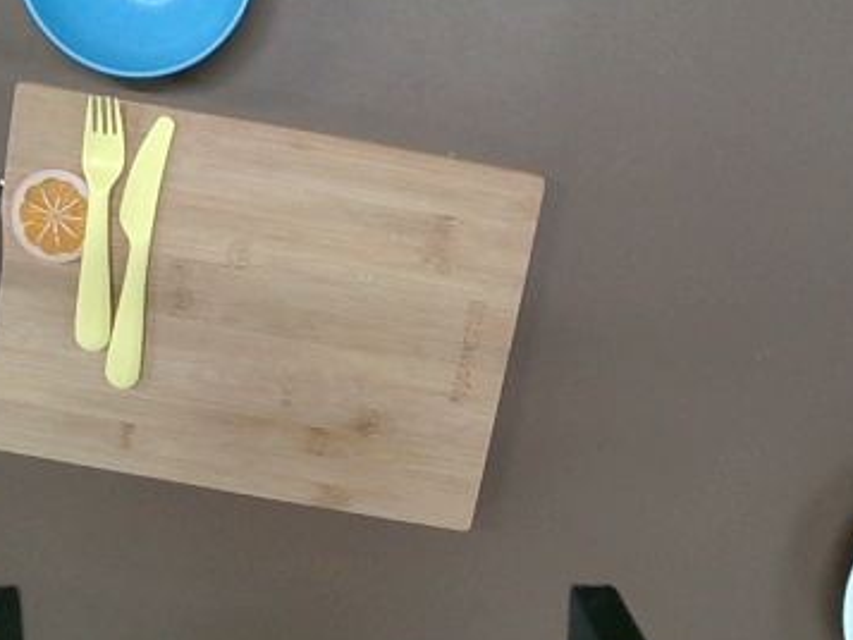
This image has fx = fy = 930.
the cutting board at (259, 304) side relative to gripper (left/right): left
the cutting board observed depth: 58.4 centimeters
